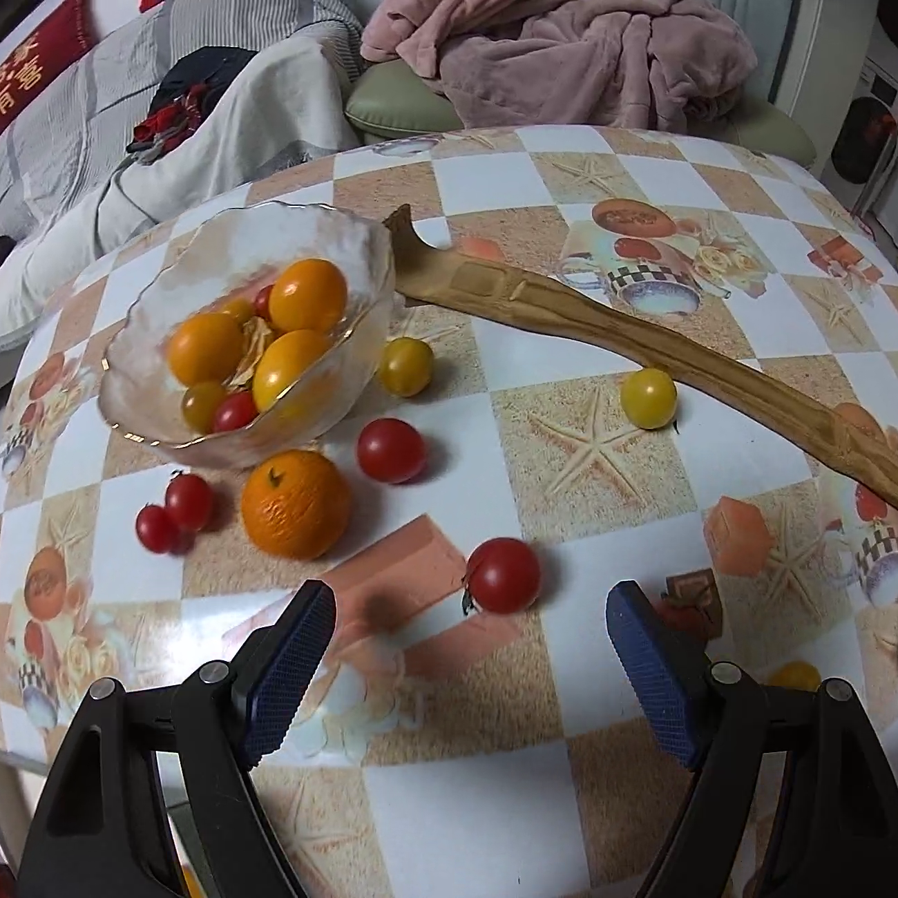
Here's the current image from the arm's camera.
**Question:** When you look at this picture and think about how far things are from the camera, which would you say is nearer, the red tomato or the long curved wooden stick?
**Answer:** red tomato

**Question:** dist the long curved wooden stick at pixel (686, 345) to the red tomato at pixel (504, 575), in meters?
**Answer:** 0.124

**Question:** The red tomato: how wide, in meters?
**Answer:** 0.022

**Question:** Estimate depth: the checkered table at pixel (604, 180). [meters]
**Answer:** 0.221

